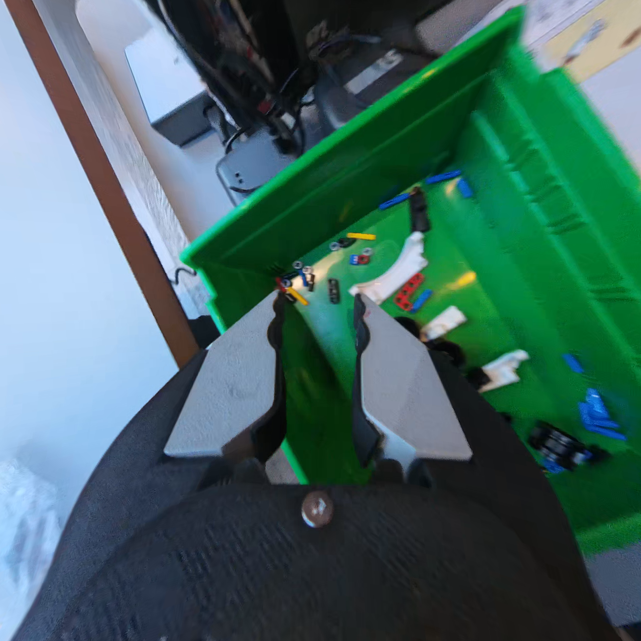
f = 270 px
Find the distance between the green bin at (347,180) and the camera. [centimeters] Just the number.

17.9

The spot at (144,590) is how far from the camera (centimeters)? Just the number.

4.1

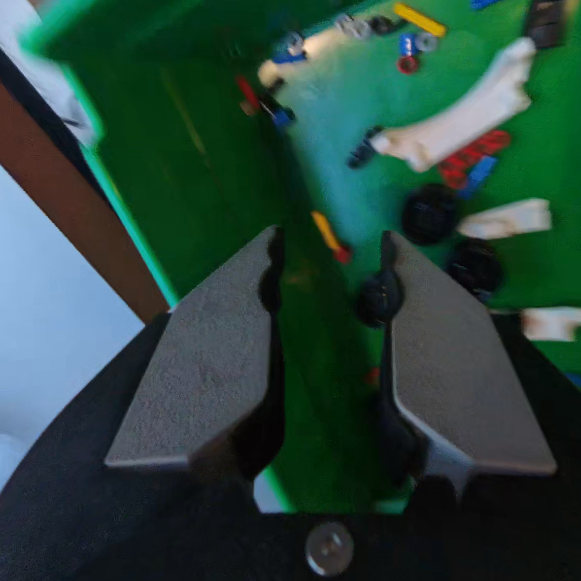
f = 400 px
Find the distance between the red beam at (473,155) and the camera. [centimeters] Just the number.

17.4

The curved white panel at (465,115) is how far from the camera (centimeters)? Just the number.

16.8

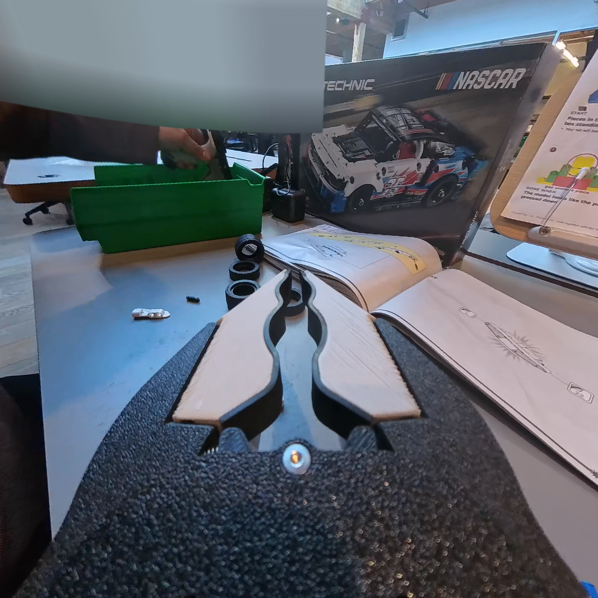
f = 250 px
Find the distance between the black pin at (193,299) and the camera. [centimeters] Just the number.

31.0

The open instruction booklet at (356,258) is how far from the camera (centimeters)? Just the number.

33.8

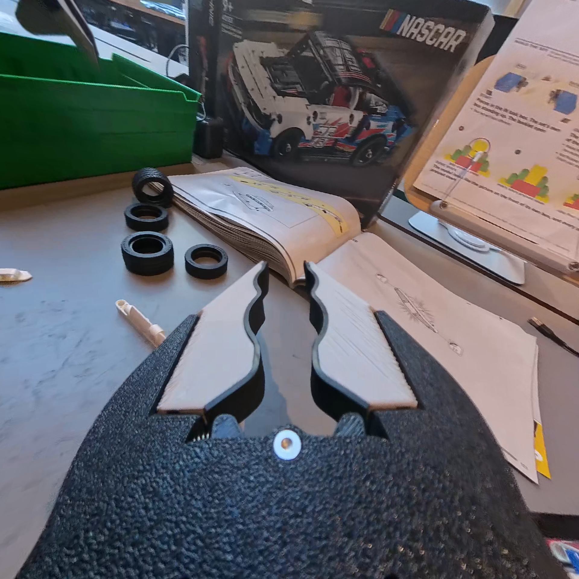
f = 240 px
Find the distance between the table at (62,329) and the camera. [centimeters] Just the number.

17.6

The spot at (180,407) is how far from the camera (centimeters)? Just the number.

6.2

